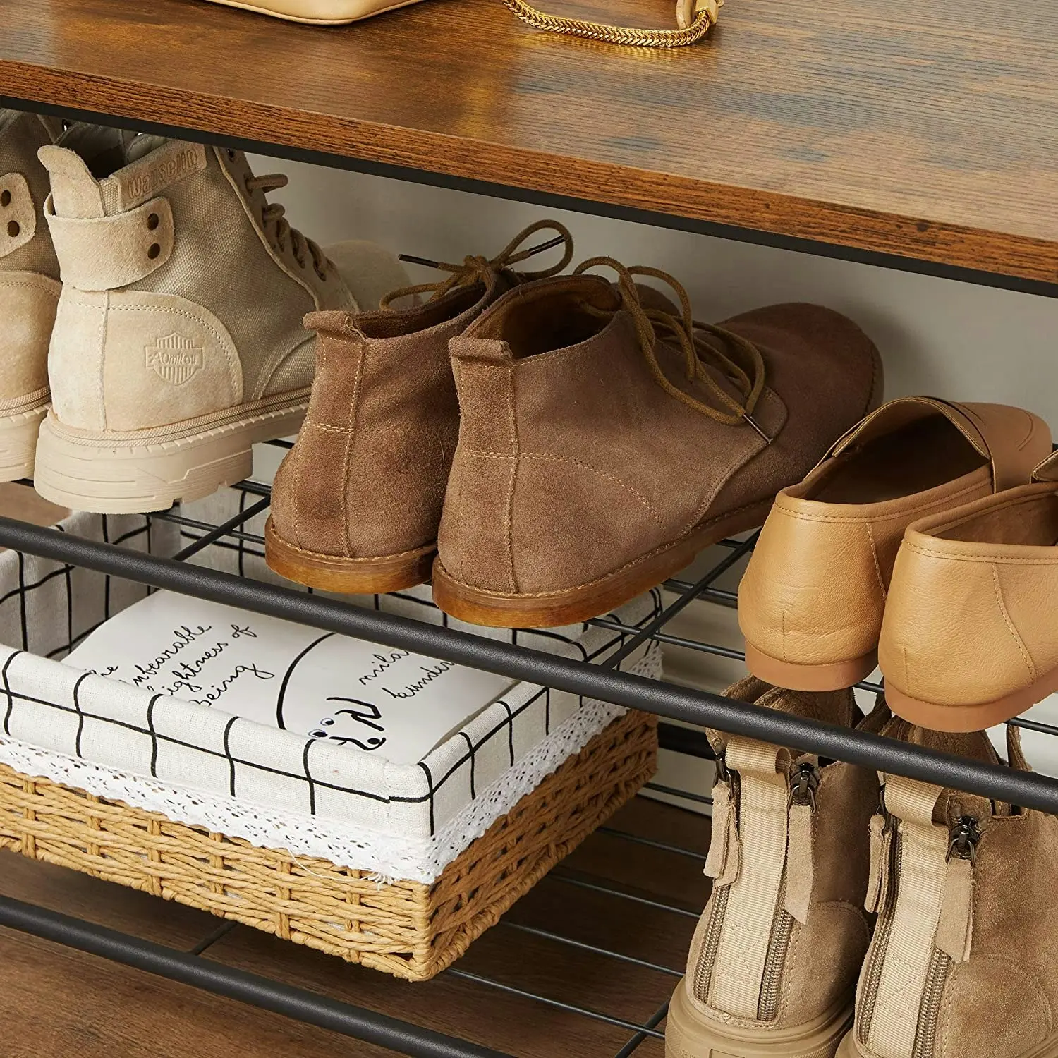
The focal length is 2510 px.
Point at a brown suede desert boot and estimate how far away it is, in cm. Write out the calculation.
Pixel: (628, 439)
Opposite edges: (440, 534), (853, 325)
Size in the image = √((853 − 440)² + (534 − 325)²) = 463 px
Real size ≈ 19.3 cm
Distance from the camera = focal length × real size / size in the image = 2510 × 19.3 / 463 = 104.6 cm
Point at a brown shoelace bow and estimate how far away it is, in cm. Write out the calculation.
Pixel: (495, 264)
Opposite edges: (383, 298), (571, 239)
Size in the image = √((571 − 383)² + (298 − 239)²) = 197 px
Real size ≈ 8.6 cm
Distance from the camera = focal length × real size / size in the image = 2510 × 8.6 / 197 = 109.6 cm
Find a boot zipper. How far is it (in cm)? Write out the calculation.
Pixel: (782, 915)
Opposite edges: (765, 1019), (807, 763)
Size in the image = √((807 − 765)² + (1019 − 763)²) = 259 px
Real size ≈ 11.1 cm
Distance from the camera = focal length × real size / size in the image = 2510 × 11.1 / 259 = 107.6 cm
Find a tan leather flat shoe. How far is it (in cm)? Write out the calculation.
Pixel: (865, 530)
Opposite edges: (747, 664), (984, 405)
Size in the image = √((984 − 747)² + (664 − 405)²) = 351 px
Real size ≈ 13.7 cm
Distance from the camera = focal length × real size / size in the image = 2510 × 13.7 / 351 = 98.0 cm
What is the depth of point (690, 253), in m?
1.266
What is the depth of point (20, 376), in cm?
112.8
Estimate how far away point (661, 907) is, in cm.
131.3
